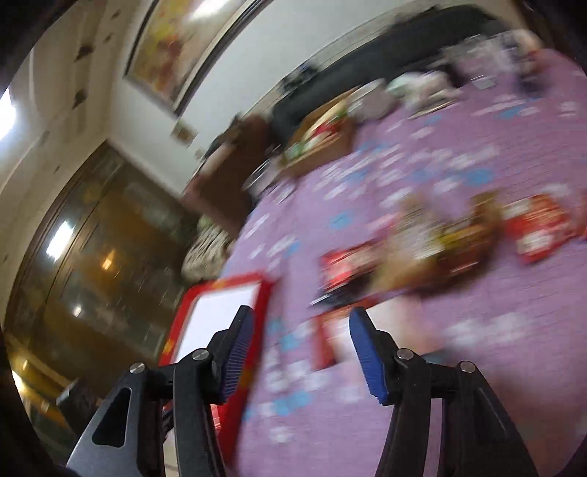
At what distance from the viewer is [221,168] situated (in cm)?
130.3

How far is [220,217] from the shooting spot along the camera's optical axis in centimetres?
133.3

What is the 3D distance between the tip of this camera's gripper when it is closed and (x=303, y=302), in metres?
0.117

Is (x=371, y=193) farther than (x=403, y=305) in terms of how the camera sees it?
Yes

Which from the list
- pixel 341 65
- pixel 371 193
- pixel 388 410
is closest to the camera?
pixel 388 410

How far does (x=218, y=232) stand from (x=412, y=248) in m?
2.159

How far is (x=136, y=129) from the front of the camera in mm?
2010

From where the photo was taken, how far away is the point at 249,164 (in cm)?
144.7

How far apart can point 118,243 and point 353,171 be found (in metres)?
3.087

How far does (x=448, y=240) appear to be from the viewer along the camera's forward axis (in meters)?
0.122

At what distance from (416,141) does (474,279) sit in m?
0.211

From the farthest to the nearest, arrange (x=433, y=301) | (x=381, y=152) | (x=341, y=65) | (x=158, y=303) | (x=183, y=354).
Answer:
(x=158, y=303) → (x=341, y=65) → (x=183, y=354) → (x=381, y=152) → (x=433, y=301)

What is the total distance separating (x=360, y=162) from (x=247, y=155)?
1.317 meters

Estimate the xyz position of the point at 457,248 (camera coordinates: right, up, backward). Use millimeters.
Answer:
(101, 3, -120)

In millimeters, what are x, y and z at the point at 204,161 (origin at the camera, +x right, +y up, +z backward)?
(-621, 601, -1301)

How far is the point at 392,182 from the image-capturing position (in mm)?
248

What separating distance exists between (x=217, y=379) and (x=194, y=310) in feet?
1.346

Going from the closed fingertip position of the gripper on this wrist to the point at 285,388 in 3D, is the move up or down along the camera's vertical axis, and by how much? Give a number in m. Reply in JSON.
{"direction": "down", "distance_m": 0.094}

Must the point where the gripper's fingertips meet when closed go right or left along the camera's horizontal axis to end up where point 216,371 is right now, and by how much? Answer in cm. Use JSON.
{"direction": "left", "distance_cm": 3.1}

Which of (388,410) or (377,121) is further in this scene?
(377,121)

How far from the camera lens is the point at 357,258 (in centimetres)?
19.7

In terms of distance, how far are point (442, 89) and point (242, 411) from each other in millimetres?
546

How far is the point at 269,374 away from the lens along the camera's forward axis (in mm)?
212

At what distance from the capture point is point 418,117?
28.1cm

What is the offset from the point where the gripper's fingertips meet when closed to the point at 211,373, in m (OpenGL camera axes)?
(-0.032, -0.006, 0.061)

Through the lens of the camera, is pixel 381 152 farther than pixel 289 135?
No

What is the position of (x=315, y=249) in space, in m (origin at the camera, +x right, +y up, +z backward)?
(0.020, 0.005, -0.282)
